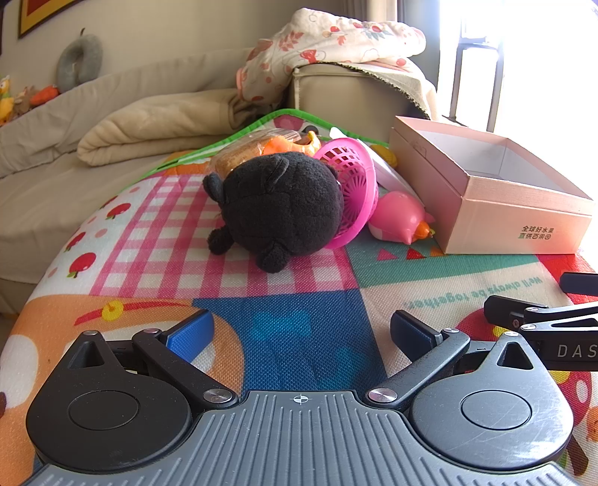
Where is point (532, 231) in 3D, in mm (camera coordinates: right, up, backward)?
(203, 14, -181)

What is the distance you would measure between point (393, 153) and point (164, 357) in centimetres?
33.0

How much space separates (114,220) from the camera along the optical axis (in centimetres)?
23.6

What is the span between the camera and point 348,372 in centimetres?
13.0

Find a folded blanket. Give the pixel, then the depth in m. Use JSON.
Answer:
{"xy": [149, 126], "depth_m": 0.536}

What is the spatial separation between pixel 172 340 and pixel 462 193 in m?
0.194

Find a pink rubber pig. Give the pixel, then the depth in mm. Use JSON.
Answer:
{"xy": [400, 219], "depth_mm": 194}

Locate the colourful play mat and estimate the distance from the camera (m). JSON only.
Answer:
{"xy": [283, 336], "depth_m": 0.148}

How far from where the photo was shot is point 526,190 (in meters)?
0.161

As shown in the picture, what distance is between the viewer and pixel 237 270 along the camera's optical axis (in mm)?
191

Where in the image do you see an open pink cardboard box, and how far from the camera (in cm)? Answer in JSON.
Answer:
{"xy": [497, 194], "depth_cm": 16.6}

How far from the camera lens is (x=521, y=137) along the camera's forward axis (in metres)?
1.743

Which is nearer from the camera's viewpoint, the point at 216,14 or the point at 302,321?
the point at 302,321

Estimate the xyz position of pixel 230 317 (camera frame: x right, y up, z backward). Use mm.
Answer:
(-41, -41, -158)

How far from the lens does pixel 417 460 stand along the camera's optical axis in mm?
37

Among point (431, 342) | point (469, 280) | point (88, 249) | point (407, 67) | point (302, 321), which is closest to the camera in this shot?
point (431, 342)

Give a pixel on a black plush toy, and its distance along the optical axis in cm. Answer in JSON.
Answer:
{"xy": [278, 209], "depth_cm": 15.5}

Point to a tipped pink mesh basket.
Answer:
(353, 186)

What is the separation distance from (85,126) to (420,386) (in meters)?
1.280

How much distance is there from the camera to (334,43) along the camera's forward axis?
411 mm

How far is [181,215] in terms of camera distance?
9.53 inches

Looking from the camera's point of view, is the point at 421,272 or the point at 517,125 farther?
the point at 517,125

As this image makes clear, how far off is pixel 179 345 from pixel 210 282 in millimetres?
82
